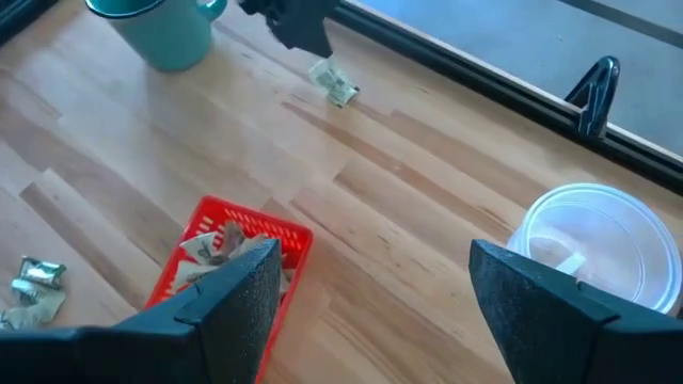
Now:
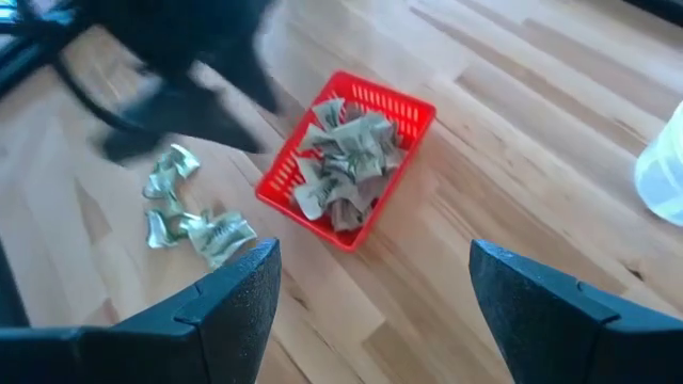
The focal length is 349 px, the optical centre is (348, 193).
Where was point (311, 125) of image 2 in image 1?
[182, 262]
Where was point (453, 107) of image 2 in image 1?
[335, 210]
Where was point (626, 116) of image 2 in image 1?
[492, 204]
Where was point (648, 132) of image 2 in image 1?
[511, 219]
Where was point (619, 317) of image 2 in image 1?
on the gripper
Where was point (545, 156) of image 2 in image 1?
[428, 253]
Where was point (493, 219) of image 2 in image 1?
[389, 329]
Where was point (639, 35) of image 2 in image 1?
[491, 123]
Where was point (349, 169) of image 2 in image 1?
hidden
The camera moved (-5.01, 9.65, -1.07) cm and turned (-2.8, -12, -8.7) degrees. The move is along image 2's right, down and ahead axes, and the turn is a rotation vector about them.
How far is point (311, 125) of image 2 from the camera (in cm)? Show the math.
Match in image 1: (182, 262)
Lens distortion: small
Corrected for the turn = (182, 262) rotated by (2.8, 12, 8.7) degrees = (259, 222)
Parallax in y = 222 - 125 = 97 px
Pixels from centre = 222 - 193 = 29 px
Depth = (focal length * move down - pixels from centre * move ahead) / parallax = (349 * 9.65 - 29 * (-1.07)) / 97 = (3367.85 - (-31.03)) / 97 = 3398.88 / 97 = 35.0 cm
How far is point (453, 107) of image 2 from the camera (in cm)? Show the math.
Match in image 1: (335, 210)
Lens distortion: small
Corrected for the turn = (335, 210) rotated by (2.8, 12, 8.7) degrees = (407, 196)
Parallax in y = 196 - 107 = 89 px
Pixels from centre = 196 - 193 = 3 px
Depth = (focal length * move down - pixels from centre * move ahead) / parallax = (349 * 9.65 - 3 * (-1.07)) / 89 = (3367.85 - (-3.21)) / 89 = 3371.06 / 89 = 37.9 cm
